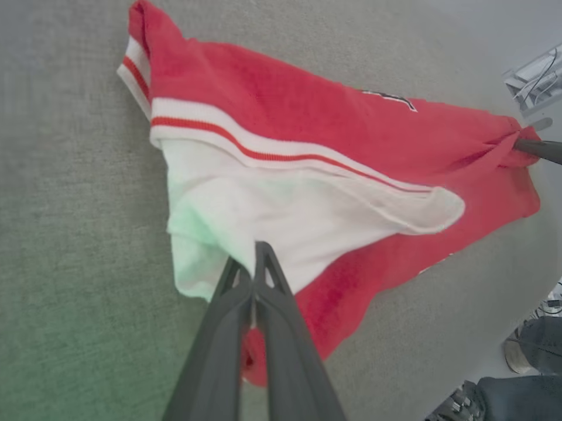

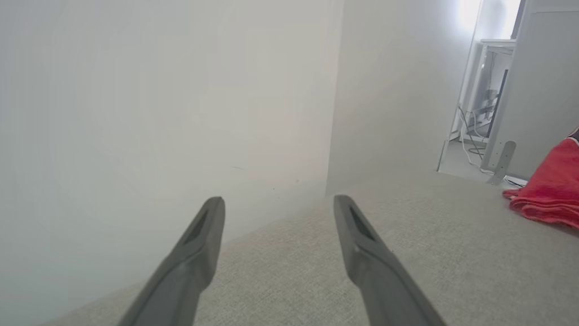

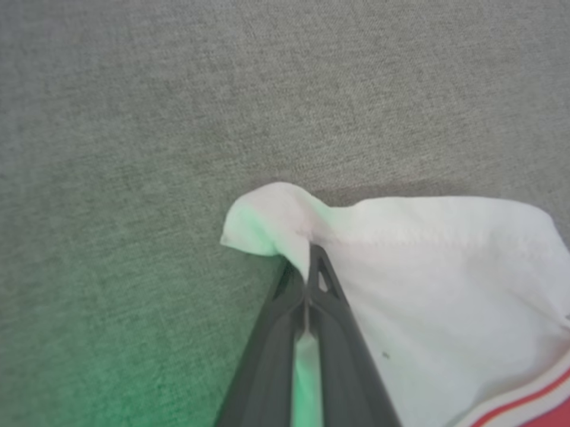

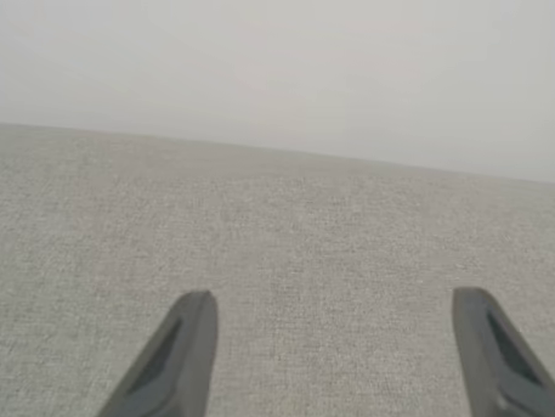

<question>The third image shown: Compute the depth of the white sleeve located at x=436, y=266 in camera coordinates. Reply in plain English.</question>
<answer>10.9 cm or so.</answer>
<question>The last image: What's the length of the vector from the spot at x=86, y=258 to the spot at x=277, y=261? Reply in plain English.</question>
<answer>10.1 cm or so.</answer>
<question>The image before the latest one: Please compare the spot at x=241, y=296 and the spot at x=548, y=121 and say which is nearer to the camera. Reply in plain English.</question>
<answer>The spot at x=241, y=296, I think.</answer>
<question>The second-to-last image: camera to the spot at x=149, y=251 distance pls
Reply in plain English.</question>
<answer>The depth is 10.7 cm.</answer>
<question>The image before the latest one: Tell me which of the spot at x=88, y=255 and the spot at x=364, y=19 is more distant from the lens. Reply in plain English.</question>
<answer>The spot at x=364, y=19, by depth.</answer>
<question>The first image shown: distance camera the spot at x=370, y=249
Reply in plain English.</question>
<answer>That's 19.2 cm.</answer>
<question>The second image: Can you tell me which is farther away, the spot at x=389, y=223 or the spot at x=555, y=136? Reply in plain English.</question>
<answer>The spot at x=555, y=136 sits farther back.</answer>
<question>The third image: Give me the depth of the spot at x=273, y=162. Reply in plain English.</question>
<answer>I'd say 11.4 cm.</answer>
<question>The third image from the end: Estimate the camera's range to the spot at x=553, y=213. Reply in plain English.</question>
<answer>The depth is 34.4 cm.</answer>
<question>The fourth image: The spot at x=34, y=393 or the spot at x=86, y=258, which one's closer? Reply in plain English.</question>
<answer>The spot at x=34, y=393 is in front.</answer>
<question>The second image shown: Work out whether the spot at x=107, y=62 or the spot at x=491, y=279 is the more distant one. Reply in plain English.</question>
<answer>The spot at x=107, y=62, by depth.</answer>
